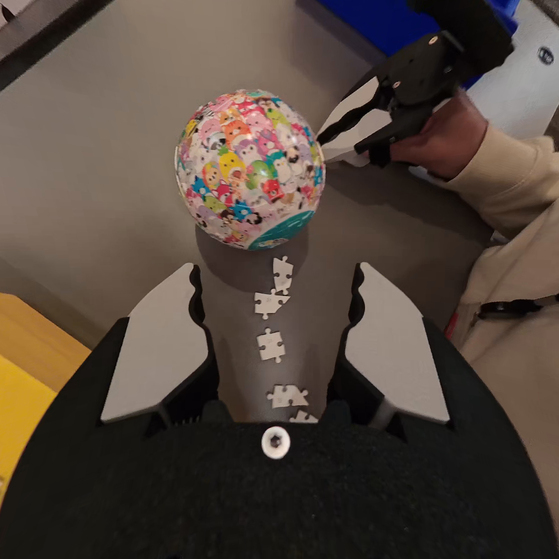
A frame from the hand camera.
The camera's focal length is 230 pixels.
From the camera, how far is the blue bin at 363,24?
32.8 centimetres

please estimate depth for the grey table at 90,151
25.9 centimetres

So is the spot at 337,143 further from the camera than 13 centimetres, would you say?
yes

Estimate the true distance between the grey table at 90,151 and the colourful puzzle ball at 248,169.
22.5 centimetres

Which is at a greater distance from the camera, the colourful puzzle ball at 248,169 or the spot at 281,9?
the spot at 281,9

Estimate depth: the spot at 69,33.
26.9 centimetres

